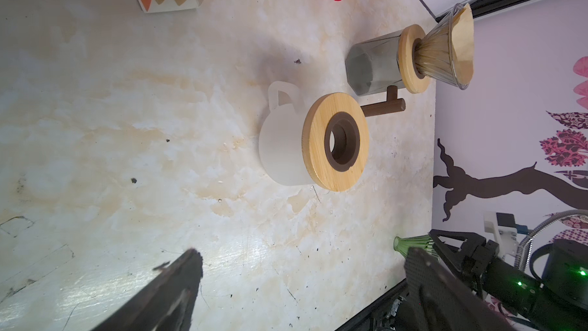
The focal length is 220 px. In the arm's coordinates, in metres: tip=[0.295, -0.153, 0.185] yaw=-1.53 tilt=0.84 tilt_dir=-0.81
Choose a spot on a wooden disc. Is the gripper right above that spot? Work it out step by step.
Wooden disc: pixel (334, 114)
Where the gripper would land: (191, 197)
Error right in the image ~ 0.112 m
Error up in the image ~ 0.079 m
Image right, in the arm's axes = (cos(yaw), sin(yaw)) = (cos(-1.53), sin(-1.53)) = (0.041, -0.999)
Image up, in the arm's axes = (-sin(yaw), cos(yaw)) = (0.999, 0.041)
Move = error right * image right + error up * image up = 0.112 * (0.041, -0.999) + 0.079 * (0.999, 0.041) = (0.084, -0.109) m
New position = tip + move = (0.295, -0.153) + (0.084, -0.109) = (0.379, -0.262) m
Length of the move = sqrt(0.084**2 + (-0.109)**2) = 0.138 m
Lined up (within 0.02 m)? 0.138 >= 0.02, so no
